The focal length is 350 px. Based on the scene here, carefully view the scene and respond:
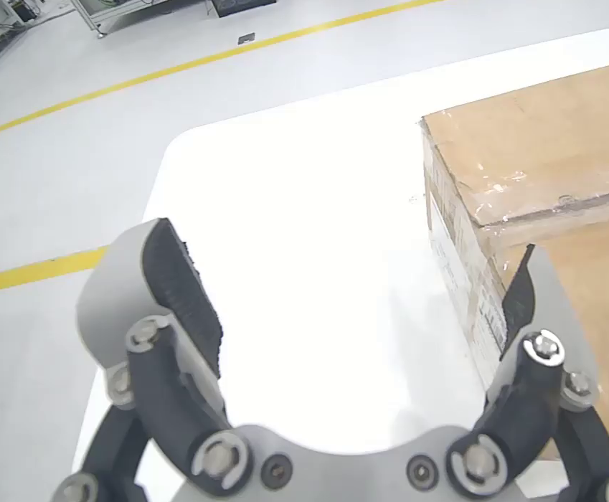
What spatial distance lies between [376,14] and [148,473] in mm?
2374

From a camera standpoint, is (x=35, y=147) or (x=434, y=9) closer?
(x=434, y=9)

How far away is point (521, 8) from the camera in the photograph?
1601 millimetres

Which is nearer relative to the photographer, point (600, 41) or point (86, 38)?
point (600, 41)

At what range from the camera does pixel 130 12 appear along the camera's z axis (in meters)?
3.084

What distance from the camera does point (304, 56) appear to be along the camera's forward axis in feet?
6.204

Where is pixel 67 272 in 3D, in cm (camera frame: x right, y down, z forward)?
(-93.2, 8.2, 145.2)

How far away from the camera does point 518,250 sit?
0.169 m

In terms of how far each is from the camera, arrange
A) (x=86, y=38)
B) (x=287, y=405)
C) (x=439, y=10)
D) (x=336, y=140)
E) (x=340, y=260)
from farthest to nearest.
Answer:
1. (x=86, y=38)
2. (x=439, y=10)
3. (x=336, y=140)
4. (x=340, y=260)
5. (x=287, y=405)

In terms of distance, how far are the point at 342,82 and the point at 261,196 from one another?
141.9 cm

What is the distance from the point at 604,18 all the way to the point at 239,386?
226.3cm

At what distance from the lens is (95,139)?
1.993m

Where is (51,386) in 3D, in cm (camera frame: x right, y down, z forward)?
(-80.3, 42.8, 117.6)

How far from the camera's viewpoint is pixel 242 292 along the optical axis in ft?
1.372

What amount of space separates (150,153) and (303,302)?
1.660 meters

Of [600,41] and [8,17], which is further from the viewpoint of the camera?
[8,17]

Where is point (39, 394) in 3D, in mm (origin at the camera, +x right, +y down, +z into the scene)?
(-843, 454, 1177)

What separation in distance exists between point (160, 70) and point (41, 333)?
174.6 centimetres

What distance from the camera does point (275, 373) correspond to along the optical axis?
1.162 feet

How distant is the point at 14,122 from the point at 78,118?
2.115 ft

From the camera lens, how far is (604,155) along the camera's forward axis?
17.7cm

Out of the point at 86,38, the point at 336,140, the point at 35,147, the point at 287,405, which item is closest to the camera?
the point at 287,405

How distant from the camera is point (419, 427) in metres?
0.287
